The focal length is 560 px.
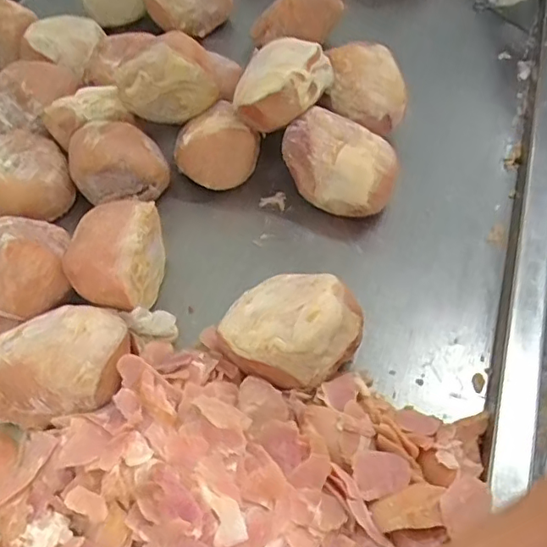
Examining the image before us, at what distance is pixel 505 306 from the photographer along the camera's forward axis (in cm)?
63.7

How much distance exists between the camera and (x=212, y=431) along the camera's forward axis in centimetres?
53.1

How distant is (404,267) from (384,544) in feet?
1.082

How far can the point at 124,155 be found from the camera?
2.478 feet

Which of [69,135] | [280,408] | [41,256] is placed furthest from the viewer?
[69,135]

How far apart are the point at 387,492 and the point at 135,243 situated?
14.61 inches

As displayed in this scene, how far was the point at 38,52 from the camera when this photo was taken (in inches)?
35.72

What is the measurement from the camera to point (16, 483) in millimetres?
561

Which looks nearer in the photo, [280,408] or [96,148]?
[280,408]

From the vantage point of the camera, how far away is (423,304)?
0.658 m

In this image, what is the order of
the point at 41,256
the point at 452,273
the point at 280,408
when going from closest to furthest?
the point at 280,408 < the point at 41,256 < the point at 452,273

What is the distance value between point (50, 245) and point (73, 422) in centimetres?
21.0

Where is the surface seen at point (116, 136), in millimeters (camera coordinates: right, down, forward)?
(-212, -185, 761)

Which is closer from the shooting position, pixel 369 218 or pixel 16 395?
pixel 16 395

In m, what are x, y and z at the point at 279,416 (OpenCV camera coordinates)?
(0.006, 0.137, 0.543)

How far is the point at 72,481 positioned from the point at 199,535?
143mm

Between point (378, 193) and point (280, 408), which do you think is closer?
point (280, 408)

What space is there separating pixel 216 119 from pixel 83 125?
190mm

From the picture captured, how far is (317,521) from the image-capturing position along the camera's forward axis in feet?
1.588

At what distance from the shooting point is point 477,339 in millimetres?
613

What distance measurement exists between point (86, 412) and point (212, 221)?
1.021 ft

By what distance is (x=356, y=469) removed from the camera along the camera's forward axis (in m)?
0.512

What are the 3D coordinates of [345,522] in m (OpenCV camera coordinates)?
(0.062, 0.215, 0.487)
